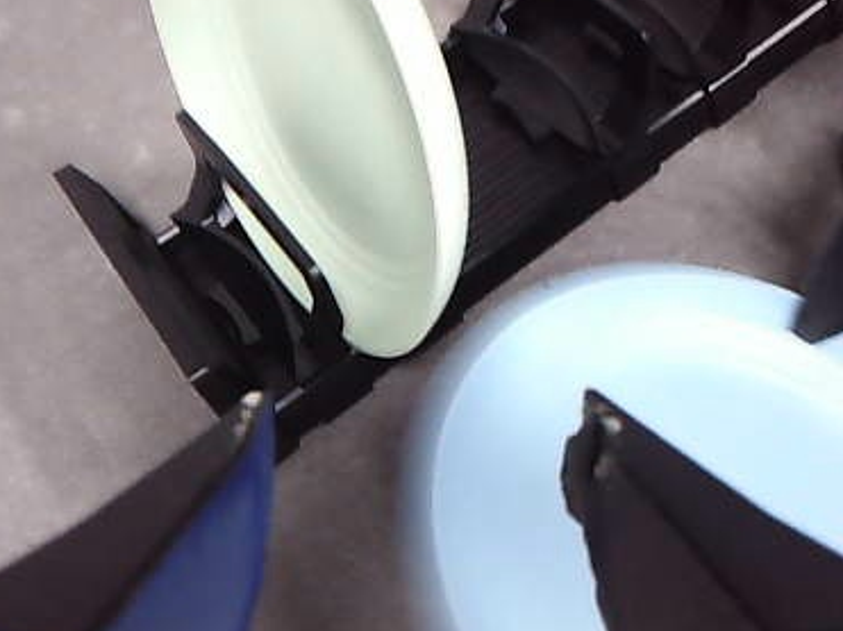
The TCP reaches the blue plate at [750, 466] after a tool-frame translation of 4.4 inches to the right, 5.2 inches down and 7.3 inches forward.
